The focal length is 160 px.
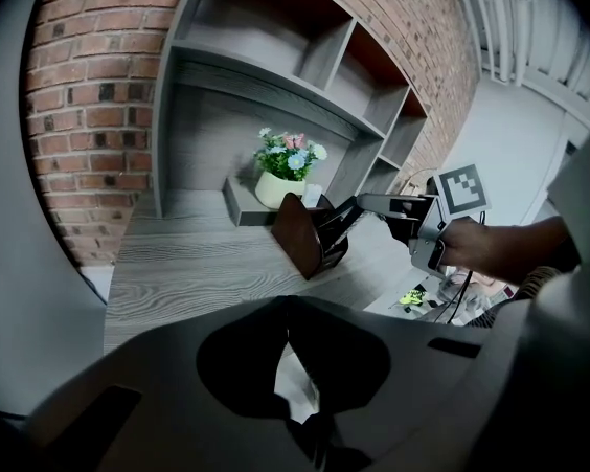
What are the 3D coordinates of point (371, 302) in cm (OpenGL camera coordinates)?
(17.9, -15.8, -34.2)

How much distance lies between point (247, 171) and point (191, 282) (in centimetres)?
36.0

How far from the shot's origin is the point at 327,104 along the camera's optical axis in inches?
12.41

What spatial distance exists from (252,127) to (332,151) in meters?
0.321

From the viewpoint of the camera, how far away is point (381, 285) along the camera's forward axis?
0.400 m

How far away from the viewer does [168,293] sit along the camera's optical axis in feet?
0.641

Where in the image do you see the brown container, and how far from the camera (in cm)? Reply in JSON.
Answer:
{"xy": [295, 233], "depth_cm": 32.8}

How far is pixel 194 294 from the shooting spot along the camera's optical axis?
0.702 ft

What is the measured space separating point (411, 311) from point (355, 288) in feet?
5.315

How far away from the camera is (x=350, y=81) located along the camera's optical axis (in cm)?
36.9

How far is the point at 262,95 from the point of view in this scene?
301 mm

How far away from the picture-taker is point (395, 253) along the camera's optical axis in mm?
572

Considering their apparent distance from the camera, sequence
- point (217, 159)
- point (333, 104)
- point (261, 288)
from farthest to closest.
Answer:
point (217, 159)
point (333, 104)
point (261, 288)

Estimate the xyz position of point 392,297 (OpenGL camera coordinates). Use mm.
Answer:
(543, -350, -790)

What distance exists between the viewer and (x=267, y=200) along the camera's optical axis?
1.232 ft

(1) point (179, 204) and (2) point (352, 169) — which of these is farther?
(2) point (352, 169)

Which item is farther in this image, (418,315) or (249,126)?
(418,315)

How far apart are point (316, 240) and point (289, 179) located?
0.557 feet
